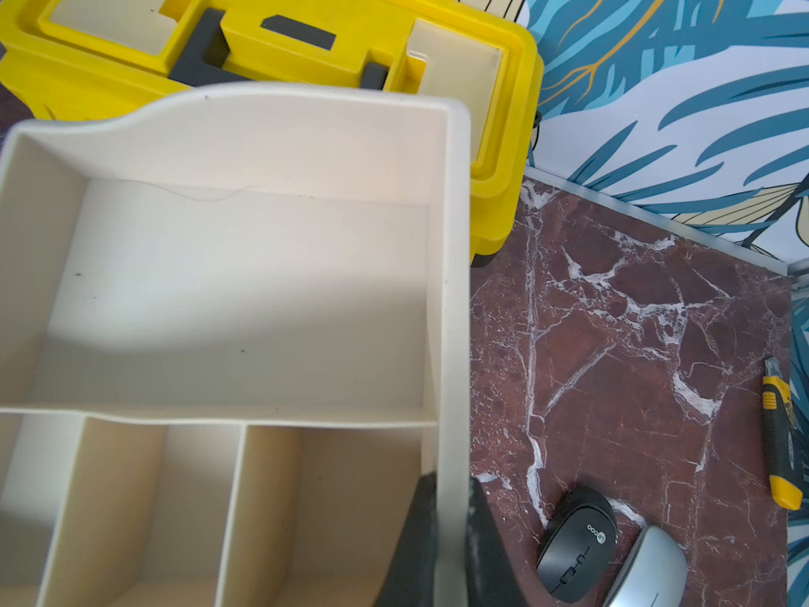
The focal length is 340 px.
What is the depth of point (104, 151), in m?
0.135
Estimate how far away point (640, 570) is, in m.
0.343
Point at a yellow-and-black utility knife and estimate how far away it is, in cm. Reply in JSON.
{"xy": [781, 434], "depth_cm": 39.7}
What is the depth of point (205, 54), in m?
0.227
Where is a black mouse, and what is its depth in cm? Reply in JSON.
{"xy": [579, 551], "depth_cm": 33.1}
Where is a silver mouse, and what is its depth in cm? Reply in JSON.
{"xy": [648, 573], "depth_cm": 34.1}
